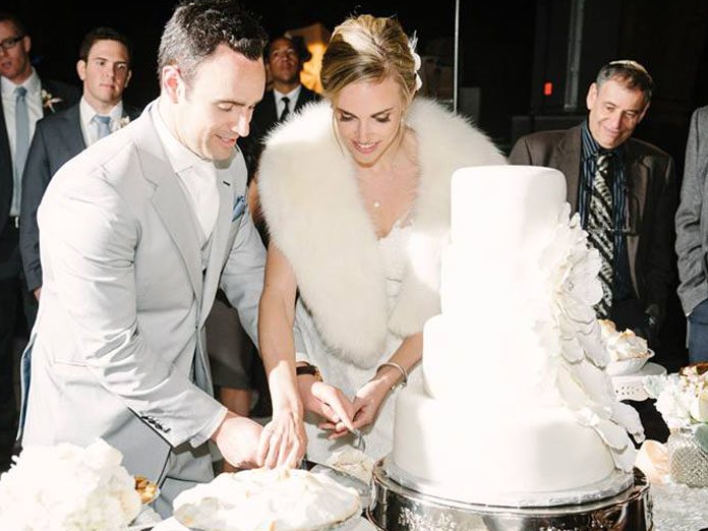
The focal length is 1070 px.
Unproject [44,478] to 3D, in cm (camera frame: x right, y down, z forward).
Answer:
(-38, 26, 131)

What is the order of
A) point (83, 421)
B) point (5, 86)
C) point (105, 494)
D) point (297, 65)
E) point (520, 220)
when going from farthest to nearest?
point (297, 65) → point (5, 86) → point (83, 421) → point (520, 220) → point (105, 494)

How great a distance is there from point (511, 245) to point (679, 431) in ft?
2.67

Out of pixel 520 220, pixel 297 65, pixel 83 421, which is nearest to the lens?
pixel 520 220

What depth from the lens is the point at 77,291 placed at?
206cm

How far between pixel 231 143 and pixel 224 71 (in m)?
0.16

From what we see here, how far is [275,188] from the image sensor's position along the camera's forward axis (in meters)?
2.71

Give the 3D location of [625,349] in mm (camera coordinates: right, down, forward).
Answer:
(766, 237, 3041)

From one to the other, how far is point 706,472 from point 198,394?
3.66ft

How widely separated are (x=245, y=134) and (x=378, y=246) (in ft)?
2.21

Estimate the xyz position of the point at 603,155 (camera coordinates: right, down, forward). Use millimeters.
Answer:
(1036, -458, 4459)

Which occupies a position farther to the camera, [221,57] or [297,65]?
[297,65]

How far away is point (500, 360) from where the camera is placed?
1838 mm

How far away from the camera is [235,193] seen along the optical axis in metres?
2.50

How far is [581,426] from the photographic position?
1832 millimetres

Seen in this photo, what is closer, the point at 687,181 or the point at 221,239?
the point at 221,239

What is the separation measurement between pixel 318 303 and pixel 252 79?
0.72 m

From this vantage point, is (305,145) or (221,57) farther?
(305,145)

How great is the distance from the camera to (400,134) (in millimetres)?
2799

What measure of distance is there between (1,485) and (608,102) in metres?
3.50

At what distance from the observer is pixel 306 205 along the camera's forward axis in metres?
2.68

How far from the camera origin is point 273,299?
2.64 m

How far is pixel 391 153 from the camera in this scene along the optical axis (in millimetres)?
2801
